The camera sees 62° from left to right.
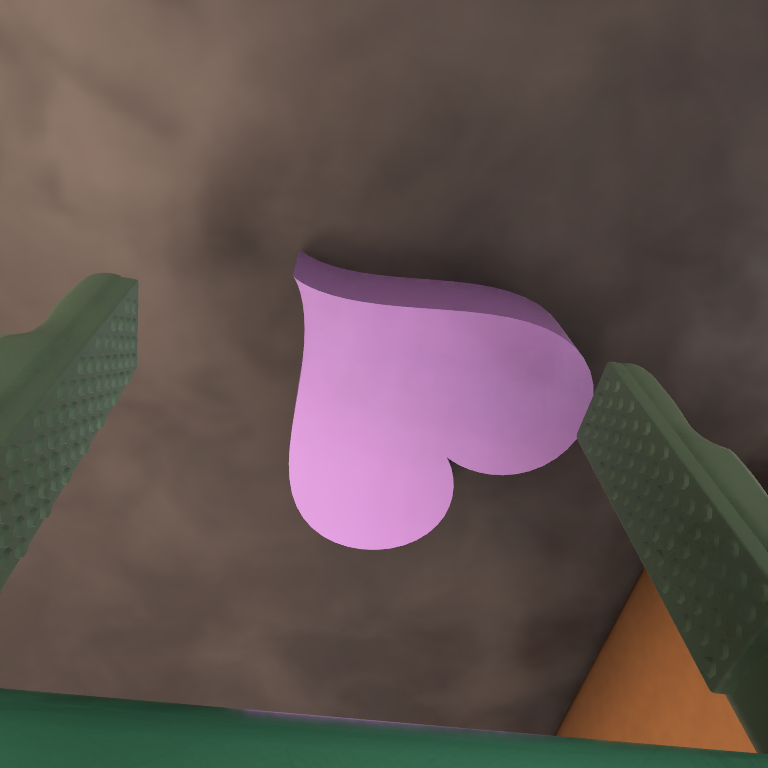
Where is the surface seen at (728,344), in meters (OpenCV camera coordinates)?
(0.102, -0.012, 0.190)

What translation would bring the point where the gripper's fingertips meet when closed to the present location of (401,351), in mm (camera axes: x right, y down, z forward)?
(6, -4, 15)

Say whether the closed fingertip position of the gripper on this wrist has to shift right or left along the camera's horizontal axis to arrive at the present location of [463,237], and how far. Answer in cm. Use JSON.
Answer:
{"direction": "right", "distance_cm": 2.3}

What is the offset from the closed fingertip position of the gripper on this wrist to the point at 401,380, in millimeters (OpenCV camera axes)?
(6, 3, 19)

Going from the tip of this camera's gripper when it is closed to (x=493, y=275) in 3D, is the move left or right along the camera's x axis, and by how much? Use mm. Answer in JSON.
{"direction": "right", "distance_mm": 32}

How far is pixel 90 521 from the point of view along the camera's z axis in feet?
0.687

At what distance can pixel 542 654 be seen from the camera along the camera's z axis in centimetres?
25.1

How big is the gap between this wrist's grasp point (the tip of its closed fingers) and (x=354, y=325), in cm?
1.6

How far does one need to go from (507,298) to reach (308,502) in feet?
0.261

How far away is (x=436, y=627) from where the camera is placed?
24.1 cm

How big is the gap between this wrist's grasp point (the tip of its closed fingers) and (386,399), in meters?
0.023

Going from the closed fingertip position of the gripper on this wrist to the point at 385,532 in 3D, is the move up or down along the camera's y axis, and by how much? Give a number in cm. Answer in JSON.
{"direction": "down", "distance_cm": 4.8}

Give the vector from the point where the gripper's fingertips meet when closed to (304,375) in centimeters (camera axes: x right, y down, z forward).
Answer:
(-1.8, 0.2, 1.7)

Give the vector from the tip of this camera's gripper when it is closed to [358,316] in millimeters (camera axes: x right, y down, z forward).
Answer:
(-4, -12, 10)

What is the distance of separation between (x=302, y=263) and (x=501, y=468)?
0.078m

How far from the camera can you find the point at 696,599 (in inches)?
4.11

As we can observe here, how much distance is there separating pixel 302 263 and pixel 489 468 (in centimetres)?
7.6

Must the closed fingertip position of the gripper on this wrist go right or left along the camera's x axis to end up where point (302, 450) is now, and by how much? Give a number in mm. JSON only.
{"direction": "left", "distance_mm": 20}

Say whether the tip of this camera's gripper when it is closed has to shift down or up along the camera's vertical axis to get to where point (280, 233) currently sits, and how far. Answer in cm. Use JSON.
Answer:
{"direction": "up", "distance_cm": 3.5}

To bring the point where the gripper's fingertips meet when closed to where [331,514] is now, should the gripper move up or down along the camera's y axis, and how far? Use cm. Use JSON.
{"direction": "down", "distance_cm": 4.2}
